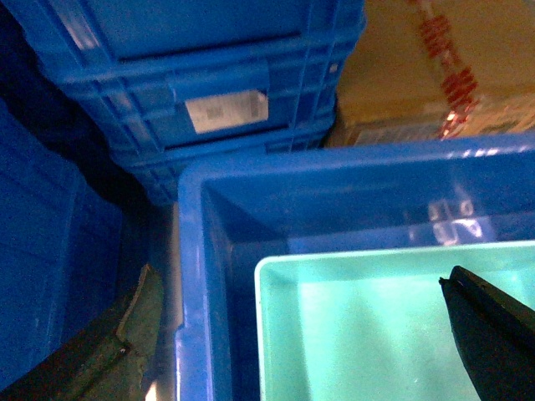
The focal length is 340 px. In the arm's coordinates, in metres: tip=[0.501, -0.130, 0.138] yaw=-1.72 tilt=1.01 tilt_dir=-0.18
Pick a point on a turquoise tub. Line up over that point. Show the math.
Turquoise tub: pixel (368, 335)
Going straight down, the gripper lands at: (278, 354)
Offset right in the picture ≈ 0.098 m
Offset up in the picture ≈ 0.017 m
Picture right, in the arm's axes = (cos(yaw), sin(yaw)) = (cos(-1.72), sin(-1.72)) = (-0.149, -0.989)
Picture up, in the arm's axes = (-sin(yaw), cos(yaw)) = (0.989, -0.149)
Move = offset right × picture right + offset up × picture up = 0.098 × (-0.149, -0.989) + 0.017 × (0.989, -0.149) = (0.002, -0.099) m
Goal = tip + move = (0.501, -0.130) + (0.002, -0.099) = (0.503, -0.229) m
Distance to move = √(0.002² + (-0.099)²) = 0.099 m
Lined up already (within 0.02 m)? 0.099 ≥ 0.02, so no
